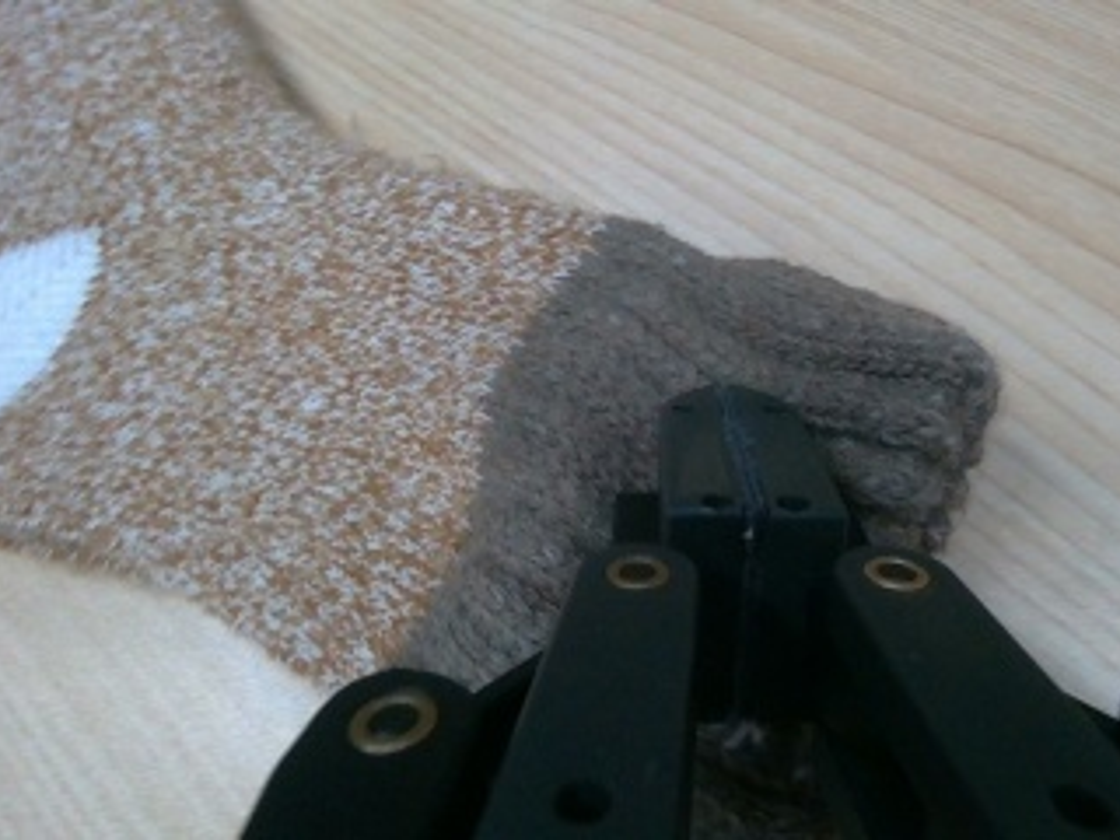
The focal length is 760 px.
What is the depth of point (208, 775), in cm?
12.2
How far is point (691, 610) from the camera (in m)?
0.07
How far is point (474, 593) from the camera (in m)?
0.10
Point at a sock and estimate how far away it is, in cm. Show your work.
Location: (323, 428)
Edge pixels: (263, 644), (467, 179)
Apparent size = sqrt((467 - 263)**2 + (644 - 179)**2) = 508 px
Actual size ~ 8.9 cm
Depth = focal length * actual size / apparent size = 760 * 8.9 / 508 = 13.3 cm
